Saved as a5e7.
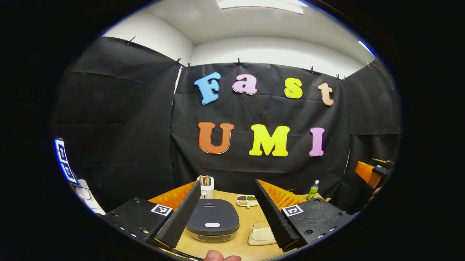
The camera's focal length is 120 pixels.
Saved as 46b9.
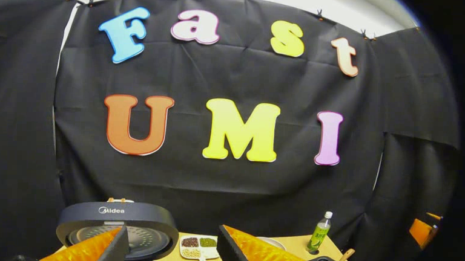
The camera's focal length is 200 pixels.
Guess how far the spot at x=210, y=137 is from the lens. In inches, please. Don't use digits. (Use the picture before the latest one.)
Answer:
Thirty-nine inches
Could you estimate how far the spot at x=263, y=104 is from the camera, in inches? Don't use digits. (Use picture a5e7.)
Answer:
Thirty-seven inches
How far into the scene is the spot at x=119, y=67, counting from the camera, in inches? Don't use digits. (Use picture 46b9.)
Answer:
Twenty-nine inches
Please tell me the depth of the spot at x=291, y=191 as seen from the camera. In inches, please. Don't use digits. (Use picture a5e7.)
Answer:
Thirty-two inches
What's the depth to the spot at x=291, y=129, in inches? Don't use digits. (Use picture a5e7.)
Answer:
Thirty-five inches
